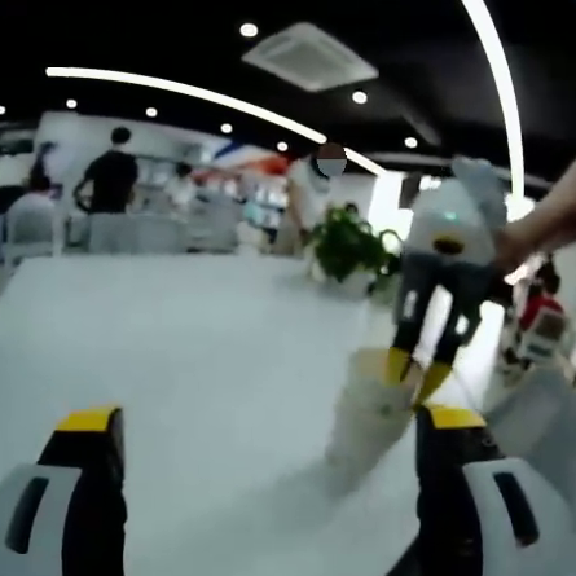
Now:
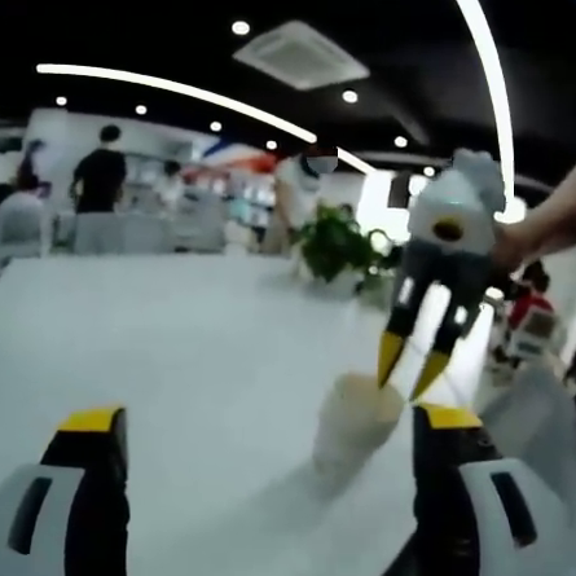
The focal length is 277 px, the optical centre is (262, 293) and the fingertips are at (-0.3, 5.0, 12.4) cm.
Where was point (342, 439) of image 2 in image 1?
[358, 432]
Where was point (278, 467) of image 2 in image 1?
[288, 464]
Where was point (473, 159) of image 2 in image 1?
[471, 167]
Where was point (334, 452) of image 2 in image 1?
[349, 446]
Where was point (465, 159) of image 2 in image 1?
[464, 167]
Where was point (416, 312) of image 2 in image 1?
[420, 323]
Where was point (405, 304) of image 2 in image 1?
[410, 317]
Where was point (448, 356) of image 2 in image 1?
[449, 365]
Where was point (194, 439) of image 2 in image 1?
[204, 435]
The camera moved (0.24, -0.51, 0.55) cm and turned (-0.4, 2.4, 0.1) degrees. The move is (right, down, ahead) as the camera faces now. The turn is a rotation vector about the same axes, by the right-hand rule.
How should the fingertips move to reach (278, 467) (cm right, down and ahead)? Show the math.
Same point in image 1: (288, 464)
Lens distortion: too large to triangulate
Estimated depth ≈ 25.2 cm
Right of the camera ≈ 1.7 cm
Down from the camera ≈ 18.6 cm
Offset = (right, down, depth) - fingertips = (1.7, 18.6, 25.2) - (-0.3, 5.0, 12.4) = (2.0, 13.6, 12.8) cm
Between the fingers? no
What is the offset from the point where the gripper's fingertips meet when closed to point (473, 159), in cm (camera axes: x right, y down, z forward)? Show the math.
Same point in image 1: (471, 167)
Lens distortion: too large to triangulate
Estimated depth ≈ 15.1 cm
Right of the camera ≈ 16.5 cm
Down from the camera ≈ -10.5 cm
Offset = (right, down, depth) - fingertips = (16.5, -10.5, 15.1) - (-0.3, 5.0, 12.4) = (16.8, -15.5, 2.7) cm
Between the fingers? no
